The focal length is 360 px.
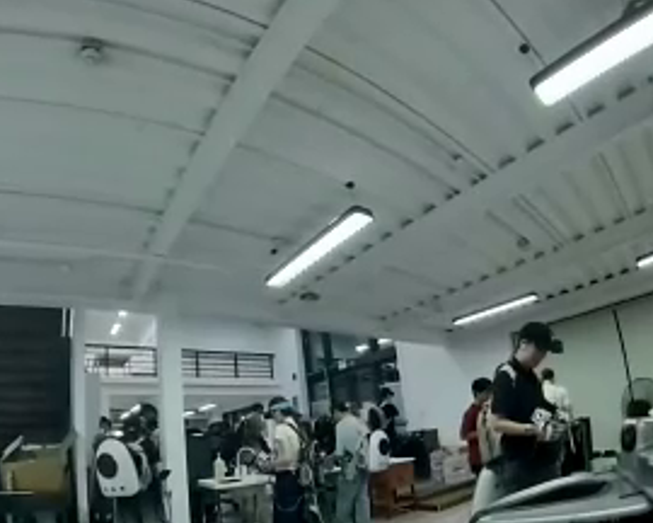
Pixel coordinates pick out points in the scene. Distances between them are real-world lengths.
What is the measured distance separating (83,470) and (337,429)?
2800 mm

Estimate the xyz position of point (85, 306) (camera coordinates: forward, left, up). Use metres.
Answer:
(3.348, 2.509, -0.336)

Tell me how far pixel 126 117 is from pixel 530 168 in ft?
9.344

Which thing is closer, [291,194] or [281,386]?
[291,194]

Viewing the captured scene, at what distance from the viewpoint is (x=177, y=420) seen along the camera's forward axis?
3.283 meters

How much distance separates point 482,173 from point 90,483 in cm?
460.1

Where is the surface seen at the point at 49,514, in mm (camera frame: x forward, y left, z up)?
(2162, 2534, -2212)

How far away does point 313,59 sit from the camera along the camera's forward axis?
201.0 centimetres

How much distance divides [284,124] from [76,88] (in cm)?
120.9

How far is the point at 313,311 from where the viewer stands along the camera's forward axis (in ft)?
16.957

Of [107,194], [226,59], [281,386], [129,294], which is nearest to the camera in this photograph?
[226,59]

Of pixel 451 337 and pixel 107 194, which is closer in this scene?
pixel 107 194

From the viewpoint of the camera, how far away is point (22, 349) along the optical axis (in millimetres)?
3327

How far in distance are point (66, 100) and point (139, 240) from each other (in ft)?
5.090

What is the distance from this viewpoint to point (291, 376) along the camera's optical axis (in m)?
5.639

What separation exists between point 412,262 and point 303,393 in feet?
8.895

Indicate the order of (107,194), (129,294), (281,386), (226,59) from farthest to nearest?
1. (281,386)
2. (129,294)
3. (107,194)
4. (226,59)

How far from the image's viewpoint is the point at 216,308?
14.093ft

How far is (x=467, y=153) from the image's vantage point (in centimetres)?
286.8

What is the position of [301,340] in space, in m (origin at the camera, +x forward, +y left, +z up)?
(5.886, 0.388, -1.249)

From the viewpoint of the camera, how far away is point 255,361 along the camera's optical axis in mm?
5505

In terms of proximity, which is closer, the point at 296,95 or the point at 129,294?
the point at 296,95

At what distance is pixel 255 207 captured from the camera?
3073 millimetres
